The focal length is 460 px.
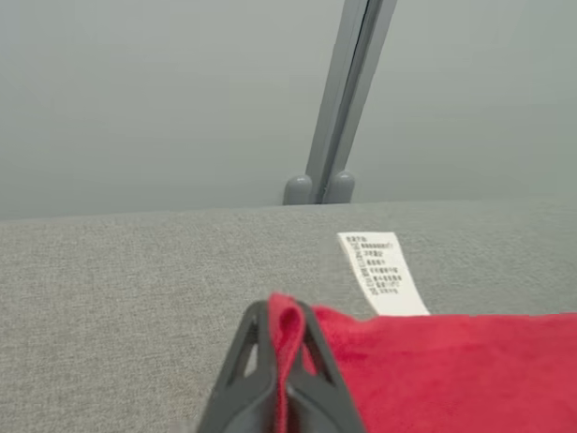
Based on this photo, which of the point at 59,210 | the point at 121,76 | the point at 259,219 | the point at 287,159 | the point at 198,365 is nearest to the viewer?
the point at 198,365

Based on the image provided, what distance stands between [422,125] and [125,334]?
21.72 inches

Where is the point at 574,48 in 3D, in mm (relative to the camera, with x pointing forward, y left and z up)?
(657, -400, 235)

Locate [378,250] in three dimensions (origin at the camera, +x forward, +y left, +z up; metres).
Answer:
(0.312, -0.060, -0.023)

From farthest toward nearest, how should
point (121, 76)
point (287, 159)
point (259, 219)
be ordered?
point (287, 159) > point (121, 76) > point (259, 219)

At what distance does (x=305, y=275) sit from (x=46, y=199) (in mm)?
391

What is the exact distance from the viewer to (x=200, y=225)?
12.40 inches

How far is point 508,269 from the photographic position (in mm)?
320

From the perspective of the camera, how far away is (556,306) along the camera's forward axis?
0.951 ft

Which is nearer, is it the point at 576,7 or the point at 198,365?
the point at 198,365

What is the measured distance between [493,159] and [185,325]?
0.652m

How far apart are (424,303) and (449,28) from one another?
0.443 meters

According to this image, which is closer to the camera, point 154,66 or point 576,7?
point 154,66

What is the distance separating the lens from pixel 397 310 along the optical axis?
0.258 metres

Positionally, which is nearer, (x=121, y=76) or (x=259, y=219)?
(x=259, y=219)

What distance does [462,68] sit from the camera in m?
0.628

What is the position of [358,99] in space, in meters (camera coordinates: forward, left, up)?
(0.608, -0.089, 0.148)

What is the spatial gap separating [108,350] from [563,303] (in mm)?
273

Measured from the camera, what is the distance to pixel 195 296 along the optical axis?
24.4cm

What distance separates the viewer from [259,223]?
325 millimetres

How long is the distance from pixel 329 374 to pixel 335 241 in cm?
23.5

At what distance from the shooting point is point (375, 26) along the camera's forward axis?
56.1 cm

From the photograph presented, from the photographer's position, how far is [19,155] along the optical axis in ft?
1.630
